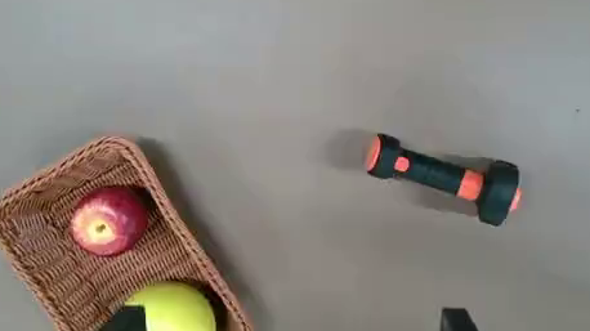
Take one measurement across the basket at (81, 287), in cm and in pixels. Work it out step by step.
Real span ≈ 19.4 cm
Edge pixels: (50, 319), (188, 230)
Span in the image = √((188 - 50)² + (319 - 230)²) = 164 px
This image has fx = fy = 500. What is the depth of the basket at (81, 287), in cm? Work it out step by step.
Distance = focal length × real span / span in the image = 500 × 19.4 / 164 = 59.1 cm
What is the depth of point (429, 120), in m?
0.61
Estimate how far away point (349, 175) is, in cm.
61.7
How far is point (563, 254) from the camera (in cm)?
64.0
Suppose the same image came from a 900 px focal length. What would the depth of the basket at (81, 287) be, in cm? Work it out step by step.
Distance = focal length × real span / span in the image = 900 × 19.4 / 164 = 106.5 cm
